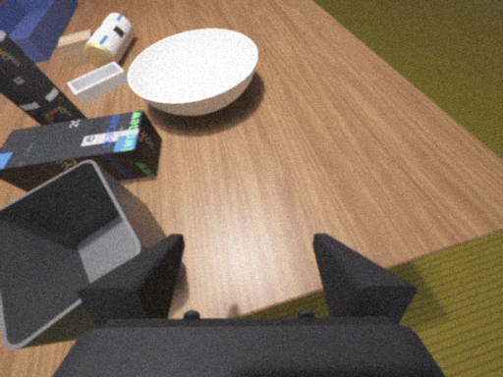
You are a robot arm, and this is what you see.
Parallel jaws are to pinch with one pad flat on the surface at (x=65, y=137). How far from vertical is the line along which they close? Approx. 0°.
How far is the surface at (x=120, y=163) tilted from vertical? Approx. 0°.
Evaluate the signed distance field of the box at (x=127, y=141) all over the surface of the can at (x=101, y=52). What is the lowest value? Approx. 21.4cm.
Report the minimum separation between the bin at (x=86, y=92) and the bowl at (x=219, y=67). Approx. 7.3cm.
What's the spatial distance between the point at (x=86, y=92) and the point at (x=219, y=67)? Approx. 23.9cm.
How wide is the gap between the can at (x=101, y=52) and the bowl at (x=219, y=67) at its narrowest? Approx. 11.6cm.
